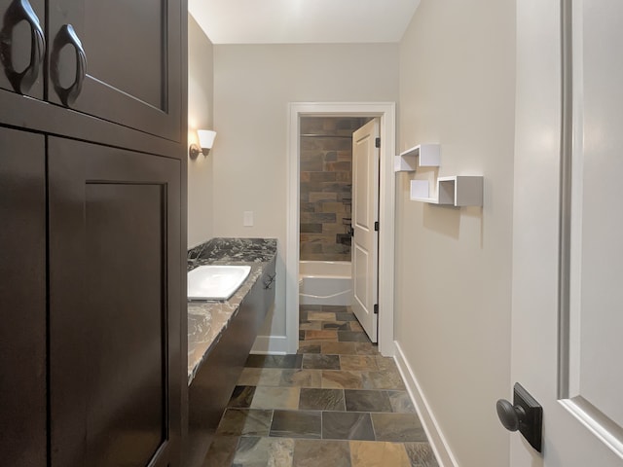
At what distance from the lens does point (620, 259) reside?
45 centimetres

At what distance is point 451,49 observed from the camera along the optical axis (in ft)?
6.07

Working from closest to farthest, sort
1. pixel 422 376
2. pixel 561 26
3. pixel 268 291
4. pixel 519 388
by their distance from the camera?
pixel 561 26 < pixel 519 388 < pixel 422 376 < pixel 268 291

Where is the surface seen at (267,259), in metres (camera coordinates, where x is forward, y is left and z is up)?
(2.96, 0.34, -0.20)

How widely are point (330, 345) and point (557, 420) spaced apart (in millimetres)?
2954

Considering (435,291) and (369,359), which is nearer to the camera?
(435,291)

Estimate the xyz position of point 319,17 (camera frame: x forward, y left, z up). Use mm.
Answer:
(2666, -58, 1509)

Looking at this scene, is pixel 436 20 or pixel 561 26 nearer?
pixel 561 26

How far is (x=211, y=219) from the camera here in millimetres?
3193

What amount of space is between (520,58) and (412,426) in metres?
2.13

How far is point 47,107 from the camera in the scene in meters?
0.49

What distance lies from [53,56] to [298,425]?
7.31 feet

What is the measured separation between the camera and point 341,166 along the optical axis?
540cm

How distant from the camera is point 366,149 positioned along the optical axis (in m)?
3.64

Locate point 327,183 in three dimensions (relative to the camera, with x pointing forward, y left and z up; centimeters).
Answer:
(543, -23, 71)

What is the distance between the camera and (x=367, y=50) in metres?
3.09

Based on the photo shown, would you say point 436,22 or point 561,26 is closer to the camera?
point 561,26

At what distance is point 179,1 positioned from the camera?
0.96 metres

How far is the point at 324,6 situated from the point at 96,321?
2.53 meters

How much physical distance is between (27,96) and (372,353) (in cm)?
316

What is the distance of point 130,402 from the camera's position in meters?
0.75

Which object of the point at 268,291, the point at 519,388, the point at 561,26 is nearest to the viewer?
the point at 561,26

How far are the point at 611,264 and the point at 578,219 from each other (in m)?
0.08
